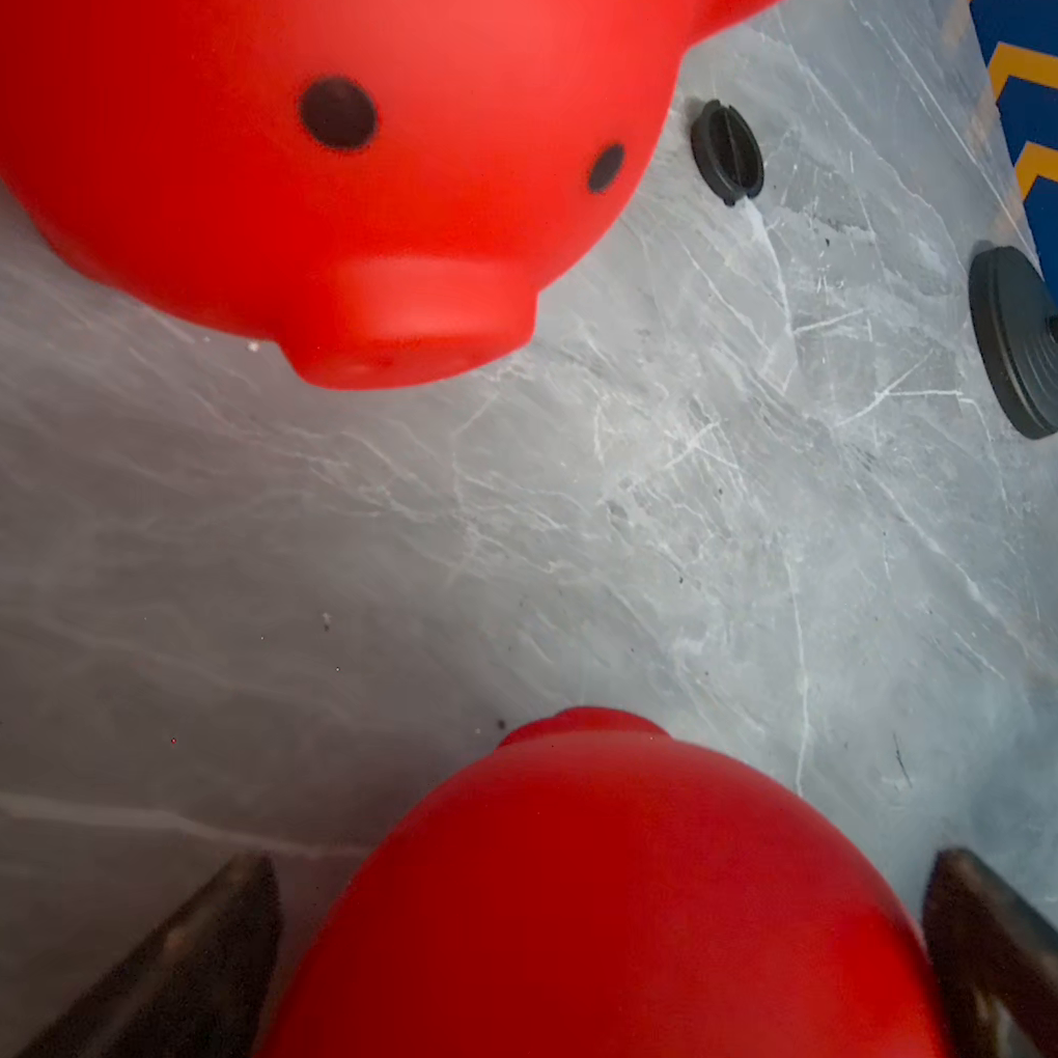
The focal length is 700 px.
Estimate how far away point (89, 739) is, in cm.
10.7
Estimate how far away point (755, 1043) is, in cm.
7.0
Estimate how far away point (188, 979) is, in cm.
7.2
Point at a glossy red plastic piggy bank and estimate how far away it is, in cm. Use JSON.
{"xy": [616, 943], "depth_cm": 7.4}
